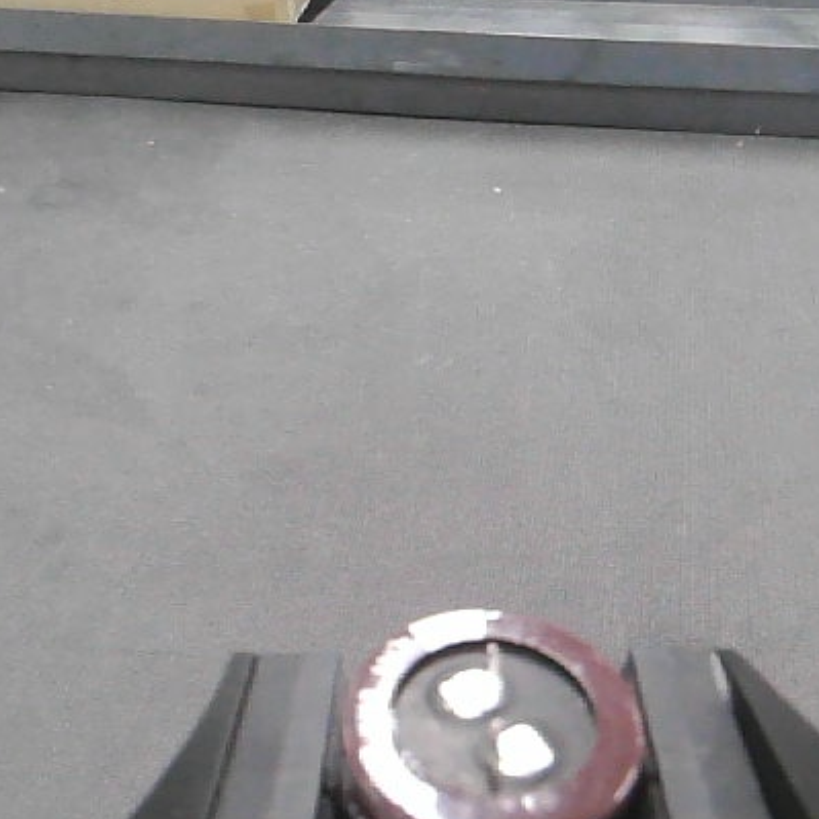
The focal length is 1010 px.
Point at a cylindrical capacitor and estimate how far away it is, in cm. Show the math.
Location: (493, 739)
Edge pixels: (345, 793), (631, 793)
Span in pixels = 631 − 345 = 286 px
Real span ≈ 2.5 cm
Depth = focal length × real span ÷ span in pixels = 1010 × 2.5 ÷ 286 = 8.8 cm
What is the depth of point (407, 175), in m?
0.849
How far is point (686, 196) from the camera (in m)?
0.810
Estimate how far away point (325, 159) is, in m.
0.876
